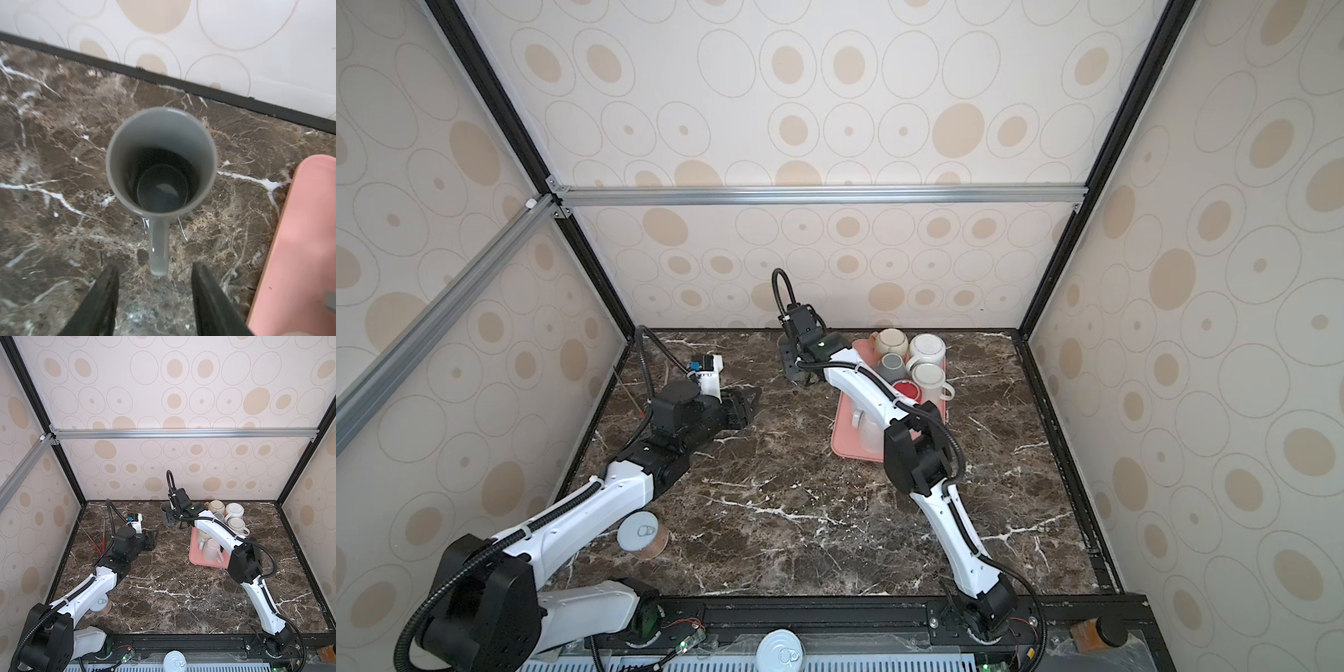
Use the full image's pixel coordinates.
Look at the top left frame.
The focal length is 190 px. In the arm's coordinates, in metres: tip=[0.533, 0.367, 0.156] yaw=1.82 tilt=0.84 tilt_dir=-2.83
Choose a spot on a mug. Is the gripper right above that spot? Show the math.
Mug: at (161, 175)
Going straight down, the gripper lands at: (157, 265)
Gap right in the image ≈ 0.002 m
Gap up in the image ≈ 0.091 m
Image right, in the arm's axes = (cos(yaw), sin(yaw)) = (cos(1.82), sin(1.82)) = (-0.247, 0.969)
Image up, in the arm's axes = (-sin(yaw), cos(yaw)) = (-0.969, -0.247)
Move = gap right × image right + gap up × image up = 0.002 × (-0.247, 0.969) + 0.091 × (-0.969, -0.247) = (-0.089, -0.021) m
Goal = tip + move = (0.533, 0.367) + (-0.089, -0.021) = (0.444, 0.346) m
Length of the move = √((-0.089)² + (-0.021)²) = 0.091 m
Lined up (within 0.02 m)? 0.091 ≥ 0.02, so no
